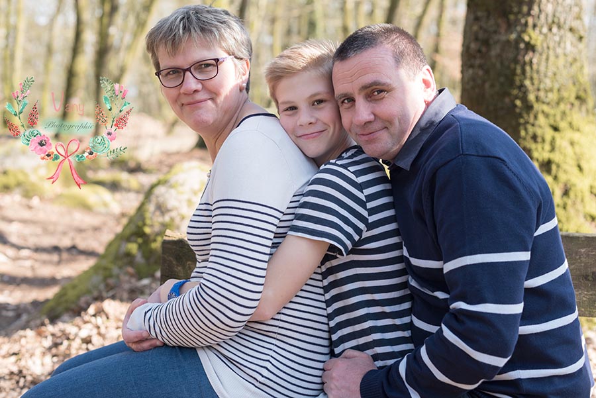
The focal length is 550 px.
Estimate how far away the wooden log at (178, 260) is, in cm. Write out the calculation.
Edge pixels: (167, 230), (164, 282)
Actual size ≈ 27.7 cm
Apparent size = sqrt((167 - 164)^2 + (282 - 230)^2) = 52 px
Distance = focal length * actual size / apparent size = 550 * 27.7 / 52 = 293.0 cm
